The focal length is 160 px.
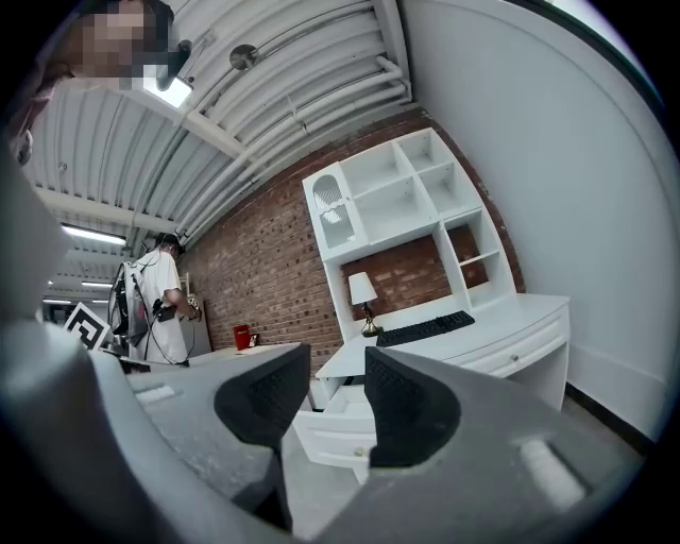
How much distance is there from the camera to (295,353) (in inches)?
3.43

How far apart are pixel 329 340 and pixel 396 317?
57.7 cm

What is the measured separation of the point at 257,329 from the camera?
151.9 cm

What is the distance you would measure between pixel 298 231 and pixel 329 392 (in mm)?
1266

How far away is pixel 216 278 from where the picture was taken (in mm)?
1855

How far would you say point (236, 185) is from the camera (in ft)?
4.889

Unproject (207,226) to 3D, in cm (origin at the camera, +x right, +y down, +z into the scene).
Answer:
(-199.8, -67.8, 201.9)

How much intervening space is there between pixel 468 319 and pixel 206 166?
273.7cm

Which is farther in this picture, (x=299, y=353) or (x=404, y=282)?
(x=404, y=282)

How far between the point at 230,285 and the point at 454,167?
2377 mm

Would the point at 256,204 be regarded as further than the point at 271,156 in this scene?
Yes

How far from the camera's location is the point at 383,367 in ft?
0.252

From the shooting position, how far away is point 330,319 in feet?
4.110

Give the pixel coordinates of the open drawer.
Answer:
[343,426]

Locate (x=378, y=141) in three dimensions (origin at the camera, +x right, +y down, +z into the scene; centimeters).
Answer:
(37.1, -117.4, 120.1)

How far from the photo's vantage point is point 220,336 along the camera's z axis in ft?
5.774

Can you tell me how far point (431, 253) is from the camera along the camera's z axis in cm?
102.4

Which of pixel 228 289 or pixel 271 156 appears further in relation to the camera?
pixel 228 289
